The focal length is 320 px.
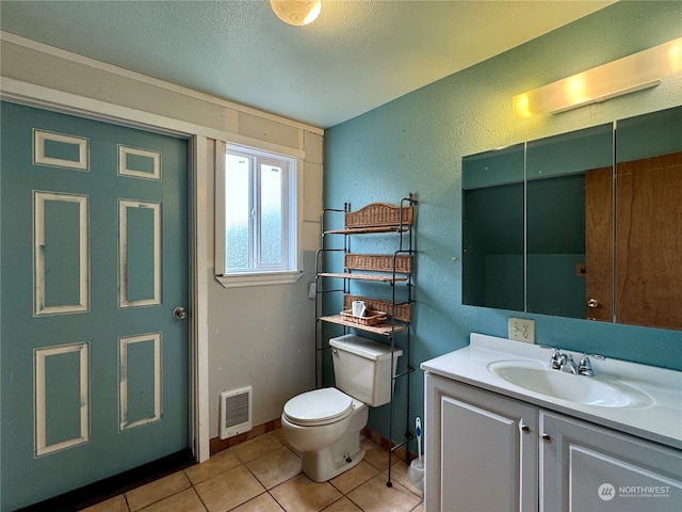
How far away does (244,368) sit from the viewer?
2258 millimetres

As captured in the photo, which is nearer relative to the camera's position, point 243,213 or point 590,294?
point 590,294

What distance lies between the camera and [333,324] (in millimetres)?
2600

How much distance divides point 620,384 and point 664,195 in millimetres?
703

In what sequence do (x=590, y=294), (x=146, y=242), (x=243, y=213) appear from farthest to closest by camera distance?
1. (x=243, y=213)
2. (x=146, y=242)
3. (x=590, y=294)

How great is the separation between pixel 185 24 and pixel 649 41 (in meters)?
1.86

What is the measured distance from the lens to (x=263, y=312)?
2.35m

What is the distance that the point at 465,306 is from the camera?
176cm

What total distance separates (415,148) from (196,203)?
139cm

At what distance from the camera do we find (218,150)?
212 centimetres

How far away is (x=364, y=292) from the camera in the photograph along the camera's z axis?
2311mm

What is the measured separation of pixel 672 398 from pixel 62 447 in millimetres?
2685

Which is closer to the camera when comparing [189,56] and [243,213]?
[189,56]

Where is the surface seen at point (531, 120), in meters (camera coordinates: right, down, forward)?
(0.90, -0.64, 1.53)

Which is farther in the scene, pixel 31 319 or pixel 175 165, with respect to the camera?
pixel 175 165

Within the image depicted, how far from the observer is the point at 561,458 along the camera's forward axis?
42.8 inches

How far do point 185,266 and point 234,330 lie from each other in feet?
1.75

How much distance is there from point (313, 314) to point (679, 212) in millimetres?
2148

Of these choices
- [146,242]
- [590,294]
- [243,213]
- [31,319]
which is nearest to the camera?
[590,294]

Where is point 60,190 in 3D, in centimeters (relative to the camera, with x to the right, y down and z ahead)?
(-144, -34, 166)

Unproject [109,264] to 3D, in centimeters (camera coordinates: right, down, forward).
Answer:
(-129, 4, 181)

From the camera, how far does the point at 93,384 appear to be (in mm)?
1764

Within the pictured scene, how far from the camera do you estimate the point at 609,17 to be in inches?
51.4
